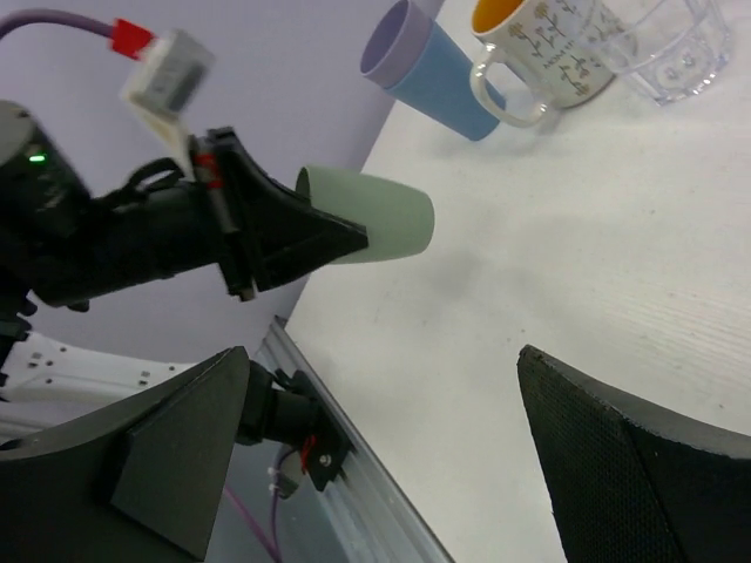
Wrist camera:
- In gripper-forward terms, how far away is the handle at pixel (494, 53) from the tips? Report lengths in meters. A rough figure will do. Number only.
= 0.32
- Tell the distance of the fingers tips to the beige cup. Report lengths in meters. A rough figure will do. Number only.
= 0.34
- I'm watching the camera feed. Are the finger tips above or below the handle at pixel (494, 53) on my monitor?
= below
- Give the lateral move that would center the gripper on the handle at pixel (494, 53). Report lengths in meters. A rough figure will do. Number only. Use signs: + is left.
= -0.09
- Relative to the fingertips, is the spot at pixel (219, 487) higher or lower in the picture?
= lower
